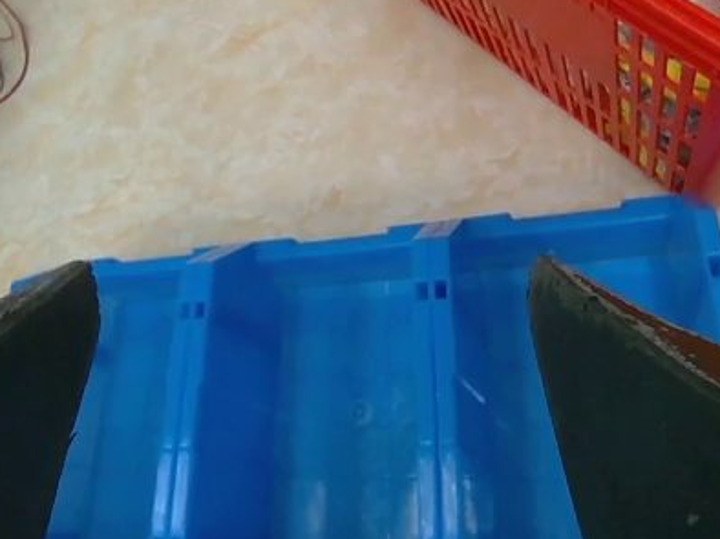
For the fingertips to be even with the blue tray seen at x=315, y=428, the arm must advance 105mm.
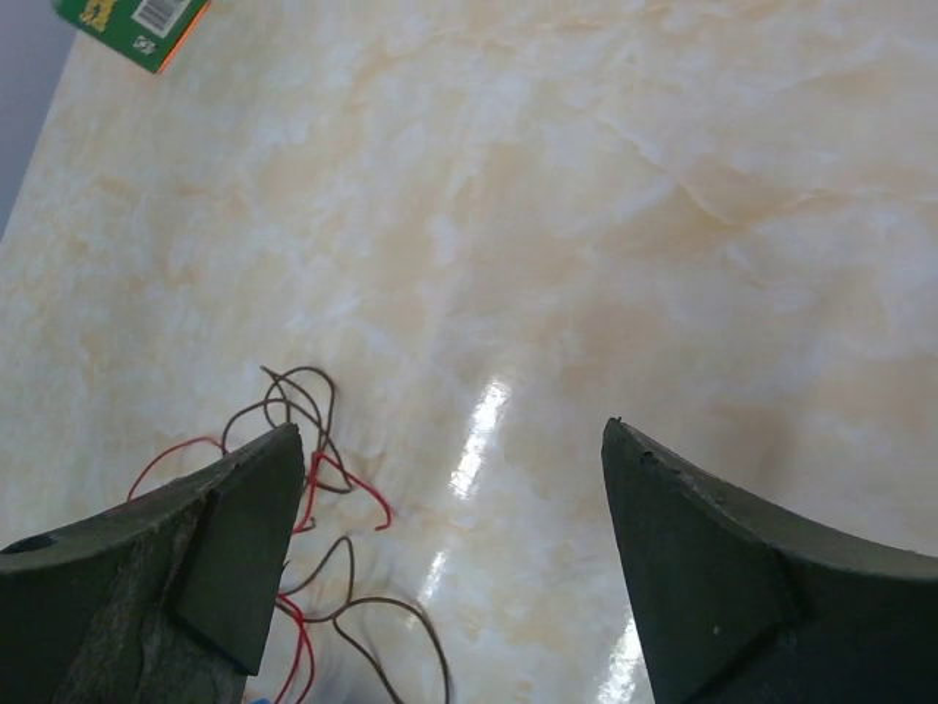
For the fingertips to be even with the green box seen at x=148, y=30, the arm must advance 340mm.
